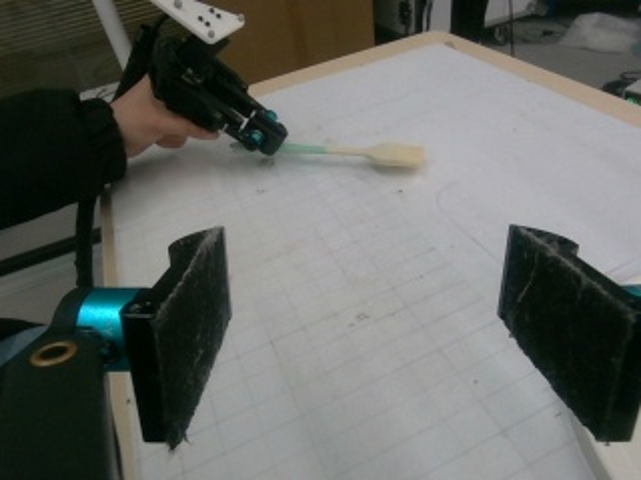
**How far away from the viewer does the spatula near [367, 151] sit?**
Around 16.8in

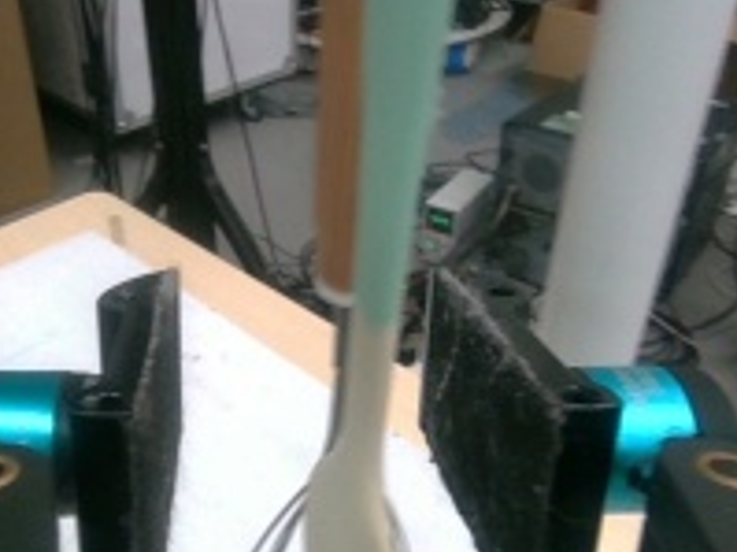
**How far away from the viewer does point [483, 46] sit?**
Around 126.2in

